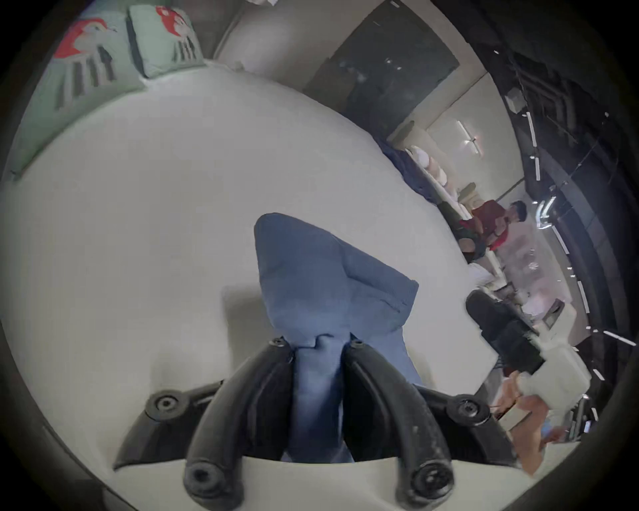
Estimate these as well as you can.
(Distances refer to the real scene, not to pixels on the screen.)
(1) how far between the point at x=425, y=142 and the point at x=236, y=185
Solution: 328.1 cm
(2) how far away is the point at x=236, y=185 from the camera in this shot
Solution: 22.3 cm
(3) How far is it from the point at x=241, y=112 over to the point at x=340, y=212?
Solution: 35.2 cm
